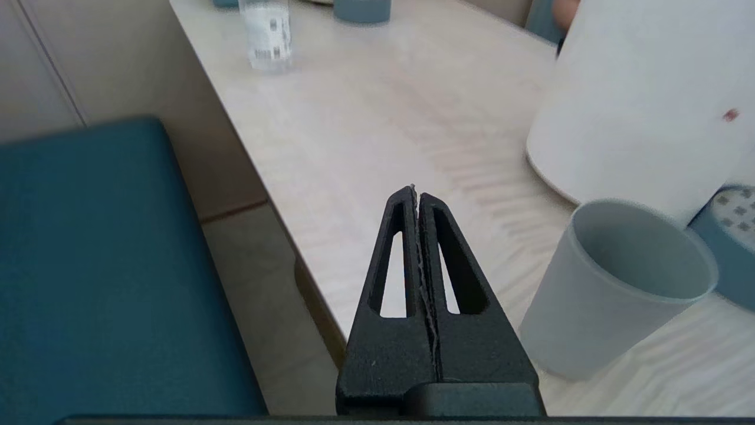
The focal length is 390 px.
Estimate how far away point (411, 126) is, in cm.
53.1
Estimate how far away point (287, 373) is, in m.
0.995
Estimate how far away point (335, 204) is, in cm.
40.2
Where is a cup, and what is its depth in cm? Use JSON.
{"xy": [614, 290], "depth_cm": 21.4}
